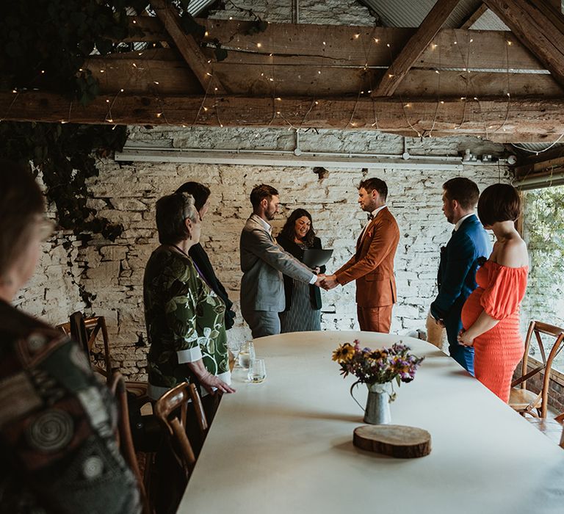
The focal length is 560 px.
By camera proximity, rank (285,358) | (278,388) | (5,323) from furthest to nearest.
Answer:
(285,358) → (278,388) → (5,323)

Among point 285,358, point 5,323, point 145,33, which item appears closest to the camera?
point 5,323

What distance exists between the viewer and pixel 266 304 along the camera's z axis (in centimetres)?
451

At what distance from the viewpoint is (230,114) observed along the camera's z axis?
3.92 m

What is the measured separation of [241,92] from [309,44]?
0.58 metres

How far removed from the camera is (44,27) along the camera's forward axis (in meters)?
3.56

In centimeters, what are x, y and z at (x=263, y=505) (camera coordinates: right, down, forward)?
(-5, 67, 149)

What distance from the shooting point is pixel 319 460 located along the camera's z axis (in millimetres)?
1758

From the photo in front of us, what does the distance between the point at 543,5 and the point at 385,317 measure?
2505 mm

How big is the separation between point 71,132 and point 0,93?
5.24 ft

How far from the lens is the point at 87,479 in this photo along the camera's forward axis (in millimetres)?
848

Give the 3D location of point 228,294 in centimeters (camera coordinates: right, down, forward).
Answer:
(-56, 40, 584)

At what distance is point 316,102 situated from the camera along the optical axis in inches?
154

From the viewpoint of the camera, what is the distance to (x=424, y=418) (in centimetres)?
212

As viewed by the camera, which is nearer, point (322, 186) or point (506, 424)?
point (506, 424)

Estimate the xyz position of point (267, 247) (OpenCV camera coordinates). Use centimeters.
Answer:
(-11, -8, 446)

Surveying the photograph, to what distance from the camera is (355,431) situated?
1880mm

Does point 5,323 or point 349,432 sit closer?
point 5,323

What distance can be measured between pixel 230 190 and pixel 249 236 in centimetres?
143

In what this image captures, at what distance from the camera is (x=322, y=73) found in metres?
3.97

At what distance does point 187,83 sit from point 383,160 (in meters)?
2.61

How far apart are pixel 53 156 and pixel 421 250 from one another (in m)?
3.79

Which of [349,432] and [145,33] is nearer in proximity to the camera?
[349,432]
